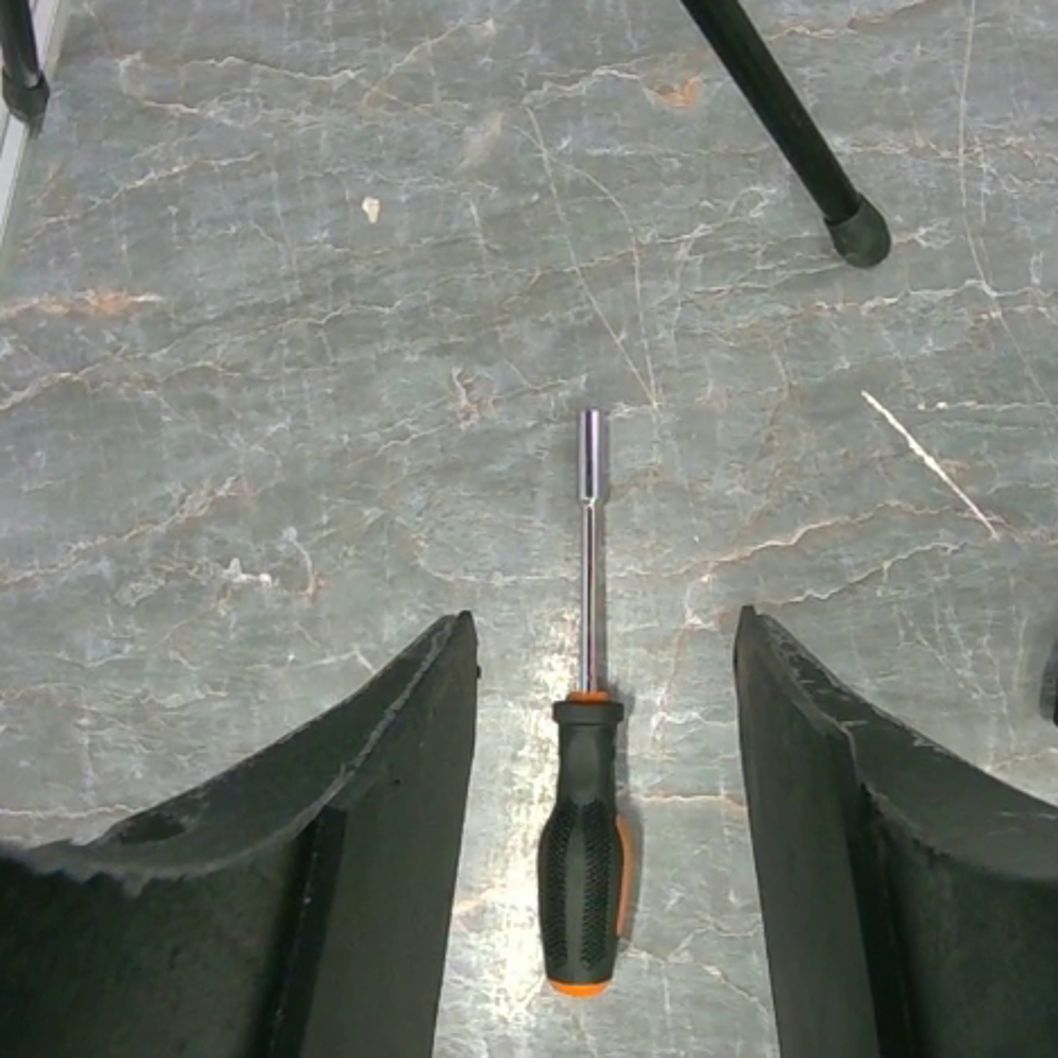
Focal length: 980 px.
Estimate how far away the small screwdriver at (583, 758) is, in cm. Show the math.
True span ≈ 19.8 cm
Edge pixels: (583, 412), (583, 995)
Span in the image = 995 - 412 = 583 px
Depth = focal length · true span / span in the image = 980 · 19.8 / 583 = 33.3 cm
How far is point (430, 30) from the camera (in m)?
0.383
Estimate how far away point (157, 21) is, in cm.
39.8
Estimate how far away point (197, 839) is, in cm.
6.9
